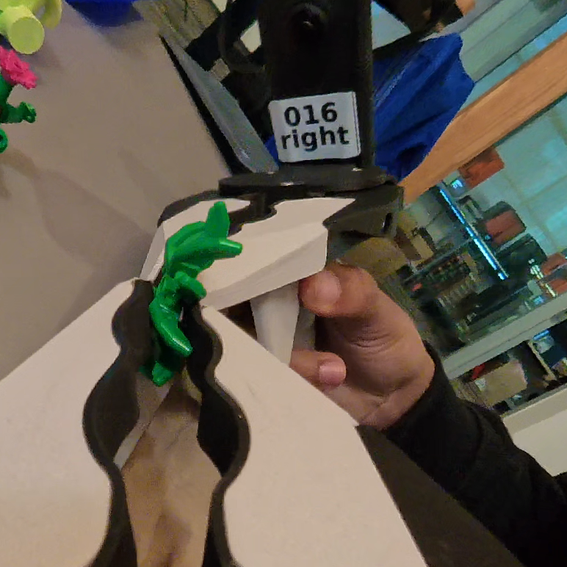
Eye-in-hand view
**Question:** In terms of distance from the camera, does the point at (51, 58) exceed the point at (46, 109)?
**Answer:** Yes

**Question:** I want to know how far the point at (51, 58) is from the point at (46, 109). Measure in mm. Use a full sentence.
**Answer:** Measured point to point, the point at (51, 58) and the point at (46, 109) are 61 millimeters apart.

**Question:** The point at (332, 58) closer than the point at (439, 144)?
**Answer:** Yes

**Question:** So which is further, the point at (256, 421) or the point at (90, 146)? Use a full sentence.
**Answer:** Of the two, the point at (256, 421) and the point at (90, 146), the farther is the point at (90, 146).

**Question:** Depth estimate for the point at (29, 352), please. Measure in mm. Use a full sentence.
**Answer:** The picture puts the point at (29, 352) at a depth of 165 millimeters.

